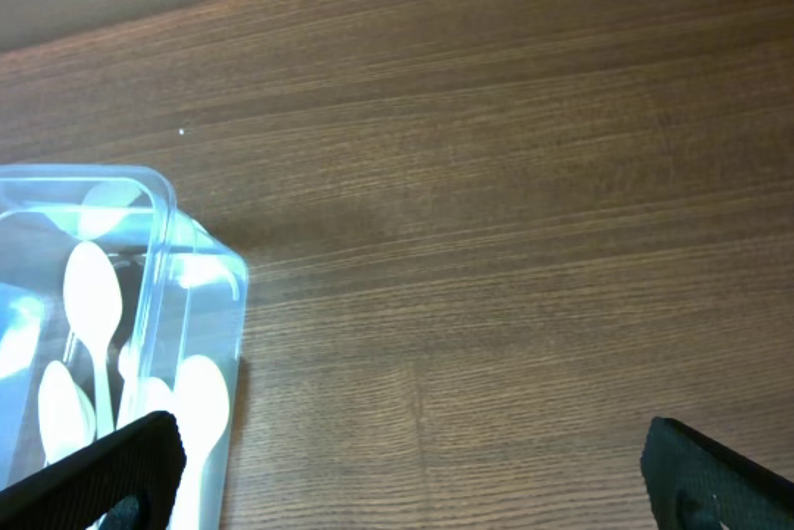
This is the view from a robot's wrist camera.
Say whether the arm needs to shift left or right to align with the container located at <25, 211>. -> left
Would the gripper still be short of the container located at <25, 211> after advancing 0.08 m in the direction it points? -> yes
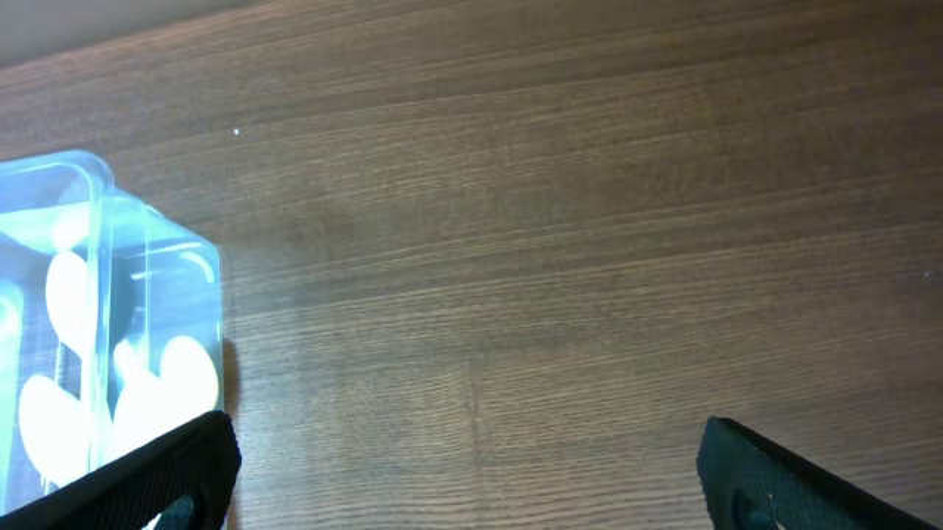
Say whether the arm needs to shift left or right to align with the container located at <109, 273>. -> left
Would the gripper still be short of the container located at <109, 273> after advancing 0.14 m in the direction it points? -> yes
